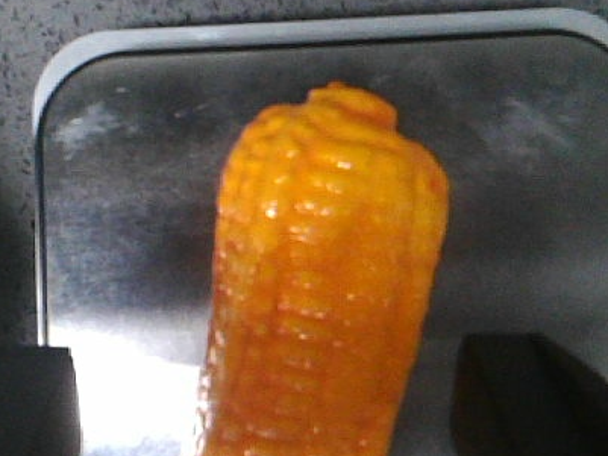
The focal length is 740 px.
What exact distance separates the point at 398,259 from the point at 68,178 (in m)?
0.081

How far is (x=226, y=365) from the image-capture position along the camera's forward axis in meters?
0.132

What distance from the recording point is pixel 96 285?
16.8 centimetres

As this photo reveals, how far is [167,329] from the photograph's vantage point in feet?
0.556

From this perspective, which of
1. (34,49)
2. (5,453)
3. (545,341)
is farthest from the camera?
(34,49)

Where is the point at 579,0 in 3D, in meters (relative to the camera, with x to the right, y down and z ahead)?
(0.074, -0.061, 0.206)

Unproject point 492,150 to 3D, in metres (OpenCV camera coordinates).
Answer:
(0.042, -0.017, 0.170)

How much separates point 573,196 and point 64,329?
118mm

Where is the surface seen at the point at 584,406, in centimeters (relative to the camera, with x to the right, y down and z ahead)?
(3.6, 2.3, 10.2)

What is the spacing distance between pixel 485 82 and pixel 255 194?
68mm

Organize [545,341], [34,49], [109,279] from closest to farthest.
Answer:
[545,341], [109,279], [34,49]

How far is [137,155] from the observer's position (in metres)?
0.167

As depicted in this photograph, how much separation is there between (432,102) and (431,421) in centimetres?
7.2

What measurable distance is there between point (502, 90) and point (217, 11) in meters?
0.081

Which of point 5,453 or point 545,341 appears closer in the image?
point 5,453

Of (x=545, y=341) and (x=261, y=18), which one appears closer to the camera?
(x=545, y=341)

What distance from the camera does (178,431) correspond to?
171 mm

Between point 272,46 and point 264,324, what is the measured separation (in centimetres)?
7.0

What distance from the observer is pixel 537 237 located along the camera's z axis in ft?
0.563

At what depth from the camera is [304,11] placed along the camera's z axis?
204mm

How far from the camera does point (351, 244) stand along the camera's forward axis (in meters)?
0.128

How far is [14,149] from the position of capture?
202 mm

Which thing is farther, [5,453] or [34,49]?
[34,49]
